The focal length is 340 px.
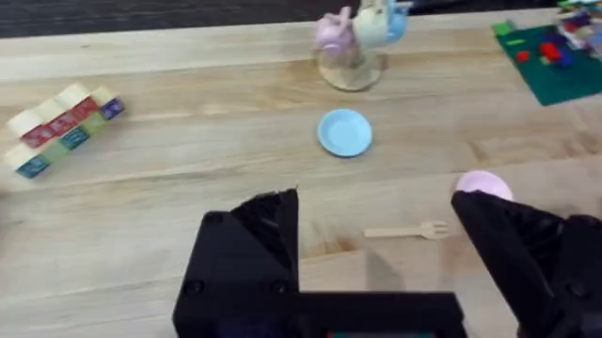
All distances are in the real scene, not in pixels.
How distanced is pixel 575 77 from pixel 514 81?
110mm

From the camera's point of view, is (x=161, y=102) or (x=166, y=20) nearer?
(x=161, y=102)

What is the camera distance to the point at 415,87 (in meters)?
0.558

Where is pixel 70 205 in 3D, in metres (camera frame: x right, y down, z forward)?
(-0.295, 0.042, 0.442)

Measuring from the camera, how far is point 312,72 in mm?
558

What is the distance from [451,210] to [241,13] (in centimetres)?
167.9

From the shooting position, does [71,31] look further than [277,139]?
Yes

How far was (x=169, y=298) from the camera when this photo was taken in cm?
40.4

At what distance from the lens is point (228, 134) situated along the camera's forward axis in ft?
1.639

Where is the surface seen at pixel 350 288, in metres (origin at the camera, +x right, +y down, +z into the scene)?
(0.064, 0.144, 0.422)

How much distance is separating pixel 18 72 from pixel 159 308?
0.427 m

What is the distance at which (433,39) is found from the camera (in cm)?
60.6

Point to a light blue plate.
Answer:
[343, 131]

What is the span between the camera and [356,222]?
457 millimetres

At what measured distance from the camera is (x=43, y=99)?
0.505 m

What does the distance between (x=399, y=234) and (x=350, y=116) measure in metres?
0.186

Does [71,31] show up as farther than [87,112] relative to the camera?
Yes

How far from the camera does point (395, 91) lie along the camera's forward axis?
1.810 ft
